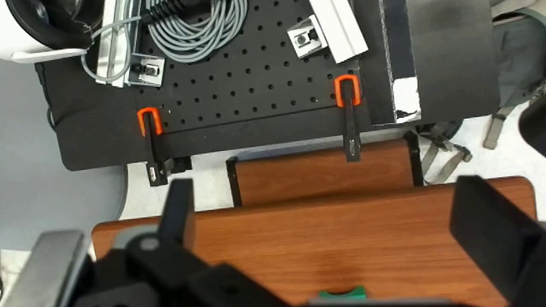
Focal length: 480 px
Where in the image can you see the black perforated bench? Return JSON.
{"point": [246, 75]}
